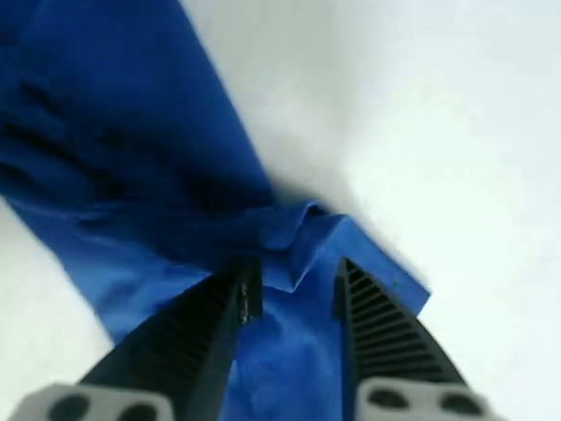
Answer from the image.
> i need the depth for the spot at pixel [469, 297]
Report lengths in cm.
~19.6 cm
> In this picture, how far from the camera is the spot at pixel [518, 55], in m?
~0.167 m
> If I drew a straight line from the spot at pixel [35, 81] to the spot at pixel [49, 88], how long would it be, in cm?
~0.4 cm
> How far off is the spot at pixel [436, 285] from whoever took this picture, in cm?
~19.1 cm
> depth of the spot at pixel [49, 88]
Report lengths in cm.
~13.5 cm
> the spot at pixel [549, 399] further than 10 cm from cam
Yes
